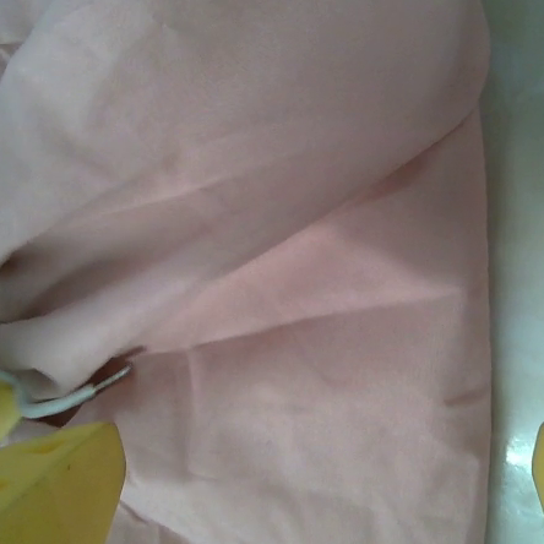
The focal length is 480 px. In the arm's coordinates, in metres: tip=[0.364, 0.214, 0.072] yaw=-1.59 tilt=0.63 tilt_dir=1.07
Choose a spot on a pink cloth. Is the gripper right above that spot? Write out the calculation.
Pink cloth: pixel (218, 167)
Spot straight below the gripper: (428, 361)
Gap right in the image ≈ -0.056 m
Gap up in the image ≈ 0.055 m
Image right, in the arm's axes = (cos(yaw), sin(yaw)) = (cos(-1.59), sin(-1.59)) = (-0.019, -1.000)
Image up, in the arm's axes = (-sin(yaw), cos(yaw)) = (1.000, -0.019)
Move = gap right · image right + gap up · image up = -0.056 · (-0.019, -1.000) + 0.055 · (1.000, -0.019) = (0.056, 0.055) m
New position = tip + move = (0.364, 0.214) + (0.056, 0.055) = (0.420, 0.269) m
Distance to move = √(0.056² + 0.055²) = 0.078 m
Lined up (within 0.02 m)? 0.078 ≥ 0.02, so no
